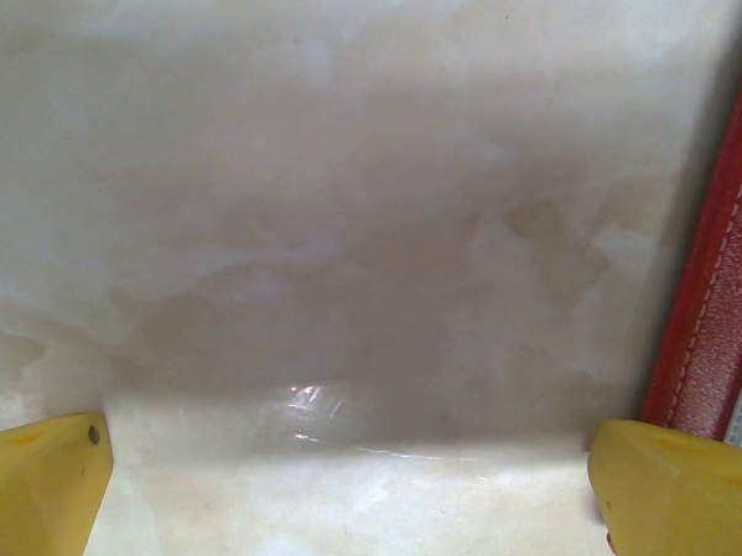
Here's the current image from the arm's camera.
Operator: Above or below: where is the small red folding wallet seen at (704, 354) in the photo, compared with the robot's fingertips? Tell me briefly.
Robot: In the photo, the small red folding wallet seen at (704, 354) is above the robot's fingertips.
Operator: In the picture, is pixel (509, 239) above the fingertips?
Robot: Yes.
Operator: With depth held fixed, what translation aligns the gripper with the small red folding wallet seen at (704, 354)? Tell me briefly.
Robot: Correction is 0.063 m right and 0.020 m up.
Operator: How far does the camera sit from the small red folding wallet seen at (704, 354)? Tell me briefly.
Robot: I'd estimate 0.085 m.
